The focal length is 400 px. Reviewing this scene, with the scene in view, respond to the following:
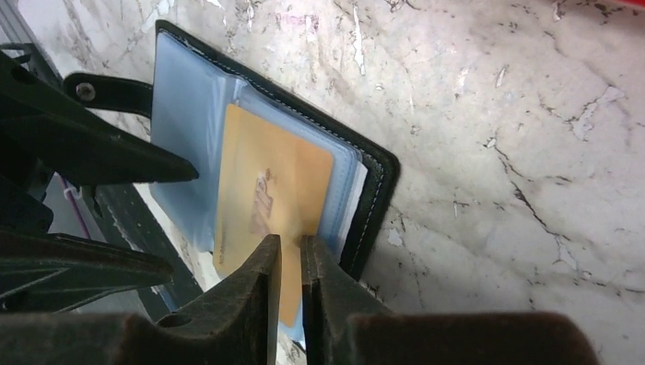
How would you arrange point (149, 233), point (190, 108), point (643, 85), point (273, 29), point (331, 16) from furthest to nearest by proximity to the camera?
point (149, 233) → point (190, 108) → point (273, 29) → point (331, 16) → point (643, 85)

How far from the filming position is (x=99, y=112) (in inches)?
12.37

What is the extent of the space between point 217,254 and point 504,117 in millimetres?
148

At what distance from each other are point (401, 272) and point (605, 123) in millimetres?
73

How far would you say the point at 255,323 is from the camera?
7.8 cm

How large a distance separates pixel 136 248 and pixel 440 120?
12.32 inches

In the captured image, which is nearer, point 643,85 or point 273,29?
point 643,85

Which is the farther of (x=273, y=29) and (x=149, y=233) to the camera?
(x=149, y=233)

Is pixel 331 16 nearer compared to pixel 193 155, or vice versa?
pixel 331 16

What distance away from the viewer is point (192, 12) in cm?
18.5

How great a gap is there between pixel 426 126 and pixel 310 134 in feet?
0.140

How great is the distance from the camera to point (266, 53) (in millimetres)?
155

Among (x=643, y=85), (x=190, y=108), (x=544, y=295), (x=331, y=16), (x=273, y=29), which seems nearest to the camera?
(x=643, y=85)

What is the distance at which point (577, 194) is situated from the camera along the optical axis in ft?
0.298

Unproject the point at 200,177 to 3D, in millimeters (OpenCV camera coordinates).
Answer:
(-60, -2, 193)

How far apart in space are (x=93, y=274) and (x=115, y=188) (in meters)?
0.217

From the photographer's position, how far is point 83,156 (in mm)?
178

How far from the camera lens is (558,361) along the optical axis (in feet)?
0.102

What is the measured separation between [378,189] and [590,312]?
2.49 inches

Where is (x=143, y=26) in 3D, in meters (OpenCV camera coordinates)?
(-0.103, -0.089, 0.226)

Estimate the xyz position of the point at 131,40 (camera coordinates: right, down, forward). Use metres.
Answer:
(-0.117, -0.087, 0.242)

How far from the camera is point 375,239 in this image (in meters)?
0.138

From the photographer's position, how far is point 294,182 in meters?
0.149
